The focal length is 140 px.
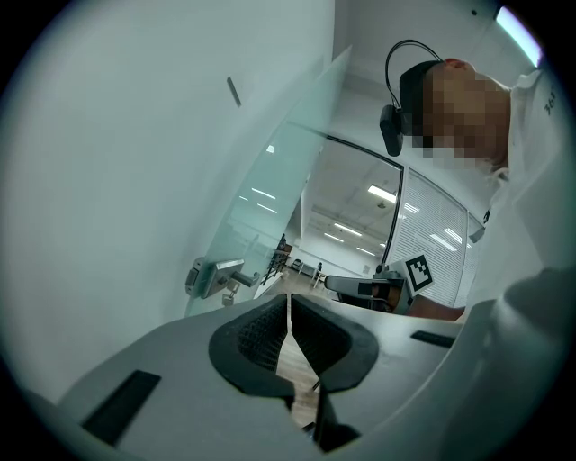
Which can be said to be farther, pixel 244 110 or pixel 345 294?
pixel 244 110

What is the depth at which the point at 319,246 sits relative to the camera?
5.093 m

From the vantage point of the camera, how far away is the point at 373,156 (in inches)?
43.98

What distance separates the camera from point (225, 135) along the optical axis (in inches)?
11.30

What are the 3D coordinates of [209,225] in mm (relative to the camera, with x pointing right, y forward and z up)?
(-237, 377, 15)

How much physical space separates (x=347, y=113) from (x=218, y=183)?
5.315 feet

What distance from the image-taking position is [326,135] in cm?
111.9

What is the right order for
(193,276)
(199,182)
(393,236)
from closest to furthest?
(193,276), (199,182), (393,236)

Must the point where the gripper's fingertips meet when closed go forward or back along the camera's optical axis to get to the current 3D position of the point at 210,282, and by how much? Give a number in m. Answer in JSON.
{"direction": "forward", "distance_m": 0.101}

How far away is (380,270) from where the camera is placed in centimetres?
23.9

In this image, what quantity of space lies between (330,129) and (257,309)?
1.554 m

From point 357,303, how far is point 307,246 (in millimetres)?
5013

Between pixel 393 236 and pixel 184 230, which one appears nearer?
pixel 184 230

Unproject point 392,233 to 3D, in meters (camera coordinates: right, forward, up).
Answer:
(0.856, 0.955, -0.025)

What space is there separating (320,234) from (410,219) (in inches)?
163.61

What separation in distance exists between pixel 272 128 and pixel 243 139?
17.3cm

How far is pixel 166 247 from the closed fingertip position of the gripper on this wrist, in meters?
0.328

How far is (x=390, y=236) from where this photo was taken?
3.189 feet

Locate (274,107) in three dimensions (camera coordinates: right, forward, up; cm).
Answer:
(-4.8, 39.5, 44.9)

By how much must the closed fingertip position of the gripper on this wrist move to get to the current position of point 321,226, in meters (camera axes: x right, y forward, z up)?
(1.239, 4.848, 0.210)

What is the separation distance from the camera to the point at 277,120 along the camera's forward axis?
0.452 metres

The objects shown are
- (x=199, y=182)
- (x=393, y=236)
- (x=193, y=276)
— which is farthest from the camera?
(x=393, y=236)

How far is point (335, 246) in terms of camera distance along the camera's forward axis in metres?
5.028

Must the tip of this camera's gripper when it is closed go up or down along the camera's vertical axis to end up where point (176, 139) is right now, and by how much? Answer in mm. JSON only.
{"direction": "up", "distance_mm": 225}

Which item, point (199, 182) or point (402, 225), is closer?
point (199, 182)

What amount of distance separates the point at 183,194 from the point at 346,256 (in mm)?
5398

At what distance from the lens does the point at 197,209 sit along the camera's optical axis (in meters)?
0.313
